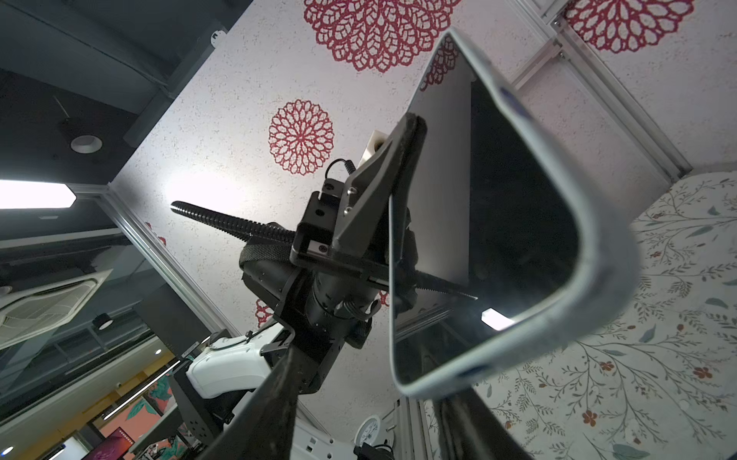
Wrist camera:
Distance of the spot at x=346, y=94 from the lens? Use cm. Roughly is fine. ~62 cm
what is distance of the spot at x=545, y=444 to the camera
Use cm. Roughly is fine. ~35 cm
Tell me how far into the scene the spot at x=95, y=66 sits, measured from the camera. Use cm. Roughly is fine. ~191 cm
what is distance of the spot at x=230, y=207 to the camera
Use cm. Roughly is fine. ~68 cm
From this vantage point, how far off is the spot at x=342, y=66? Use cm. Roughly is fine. ~62 cm
